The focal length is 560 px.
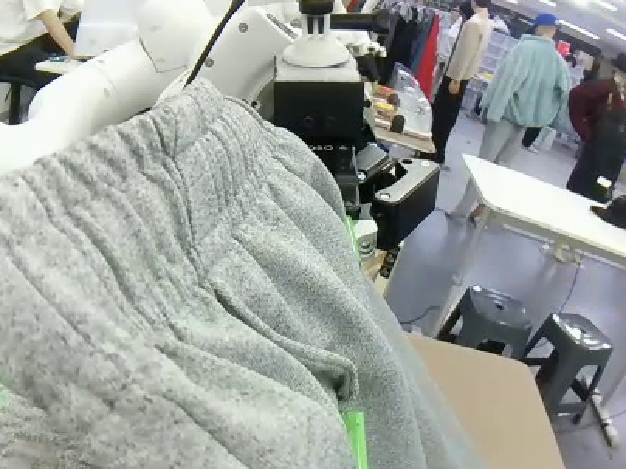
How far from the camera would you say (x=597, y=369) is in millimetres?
2207

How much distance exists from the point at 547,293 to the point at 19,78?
10.931 feet

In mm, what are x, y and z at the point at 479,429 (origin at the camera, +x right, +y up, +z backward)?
(234, -270, -729)

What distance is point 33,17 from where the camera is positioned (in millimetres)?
2233

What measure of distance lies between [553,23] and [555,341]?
2.442m

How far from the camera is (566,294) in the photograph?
349.7cm

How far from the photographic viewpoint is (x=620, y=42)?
17.331ft

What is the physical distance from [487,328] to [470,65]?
135.55 inches

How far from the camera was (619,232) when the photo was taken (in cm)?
195.1

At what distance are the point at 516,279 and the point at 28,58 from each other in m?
3.143

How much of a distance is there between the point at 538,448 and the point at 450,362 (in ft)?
0.674

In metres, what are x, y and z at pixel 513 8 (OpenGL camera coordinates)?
(2.166, 2.532, -5.592)

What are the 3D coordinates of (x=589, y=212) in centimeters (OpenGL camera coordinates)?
(109.4, 10.6, -205.1)

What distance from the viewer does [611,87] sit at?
3448 millimetres

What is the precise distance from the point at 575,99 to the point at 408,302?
2.025 metres

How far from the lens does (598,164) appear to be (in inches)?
133.87

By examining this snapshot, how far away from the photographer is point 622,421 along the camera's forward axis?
233.0 cm

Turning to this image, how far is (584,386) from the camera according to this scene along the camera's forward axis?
2.218 metres
